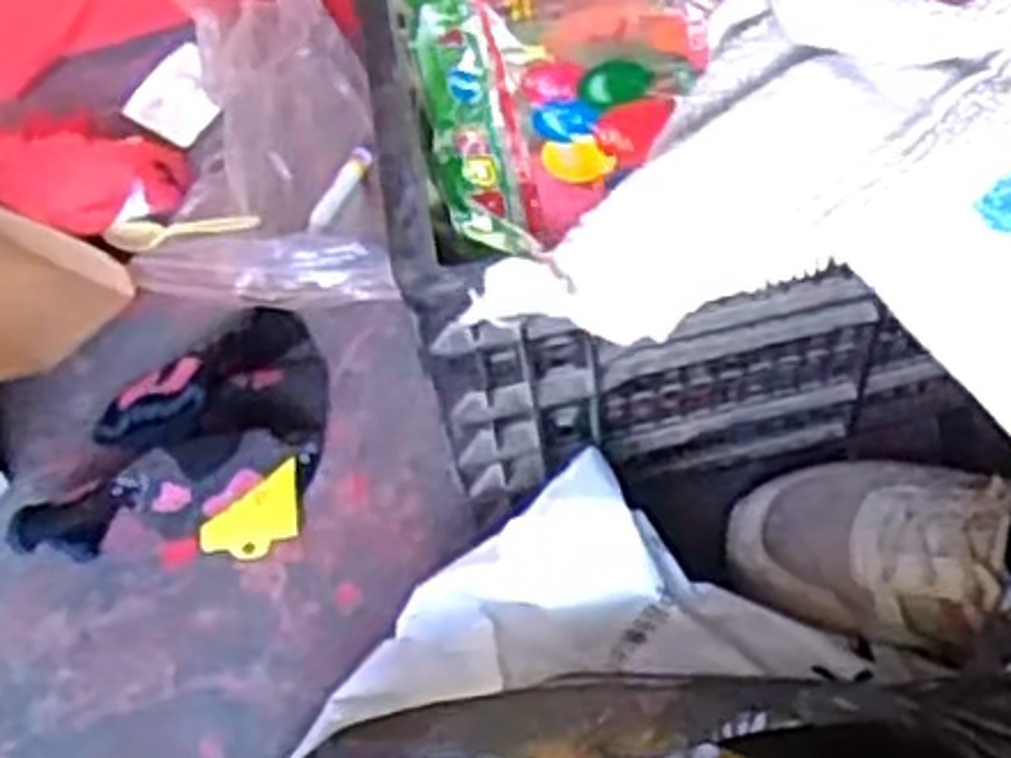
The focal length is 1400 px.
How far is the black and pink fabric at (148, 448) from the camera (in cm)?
70.9
